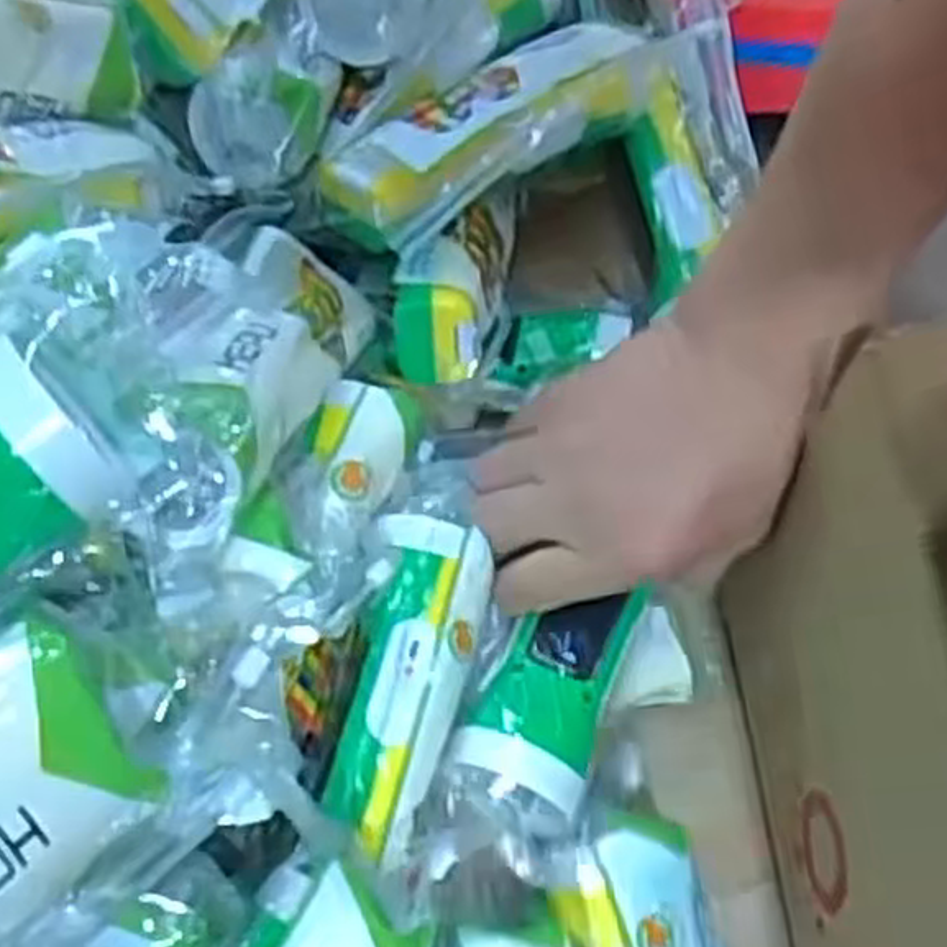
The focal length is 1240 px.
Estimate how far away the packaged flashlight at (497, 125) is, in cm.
53.5
